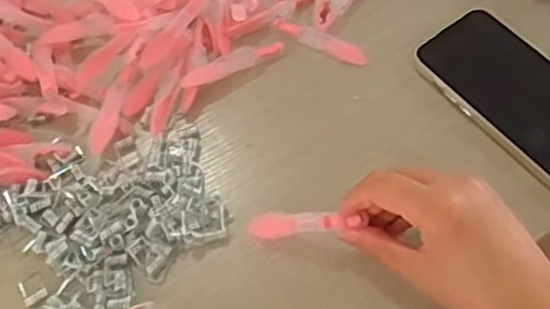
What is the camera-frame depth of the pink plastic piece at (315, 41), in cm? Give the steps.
Edges: (276, 22), (367, 62)
Actual span parallel to the image plane ≈ 7.4 cm
Span in pixels = √((367 − 276)² + (62 − 22)²) = 99 px
Focal length ≈ 640 px
Distance from the camera = focal length × actual span / span in pixels = 640 × 7.4 / 99 = 47.8 cm
